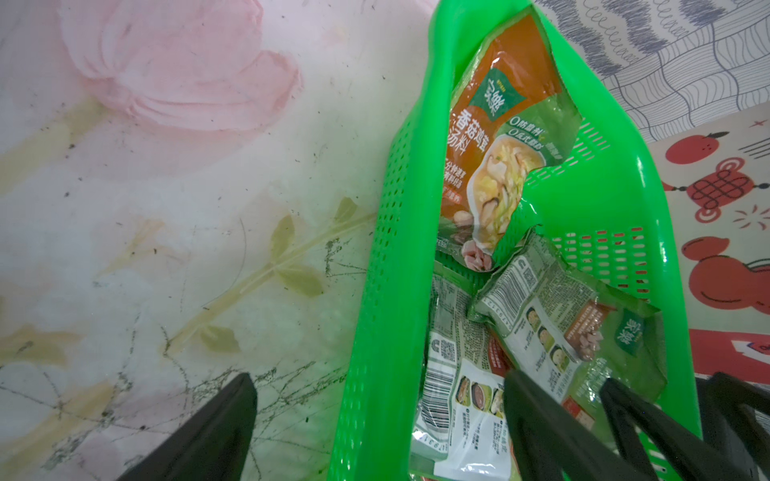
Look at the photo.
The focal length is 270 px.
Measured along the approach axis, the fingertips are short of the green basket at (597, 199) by 0.179 metres.
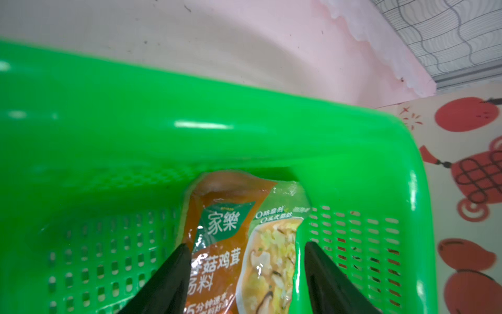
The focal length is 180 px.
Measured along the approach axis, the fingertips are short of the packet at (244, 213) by 0.029 metres.
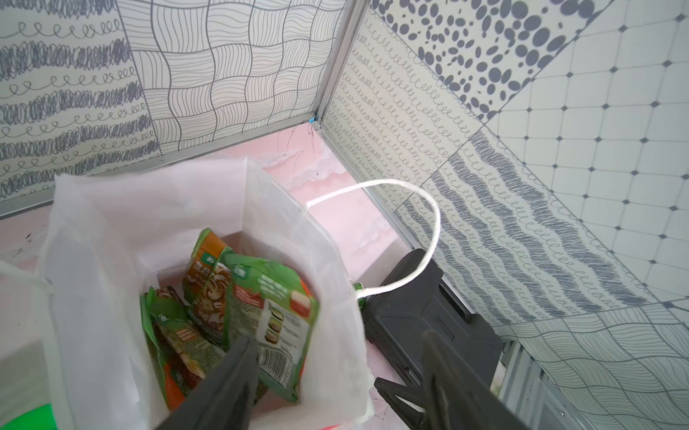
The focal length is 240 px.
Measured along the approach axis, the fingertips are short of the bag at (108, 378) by 0.024 metres.
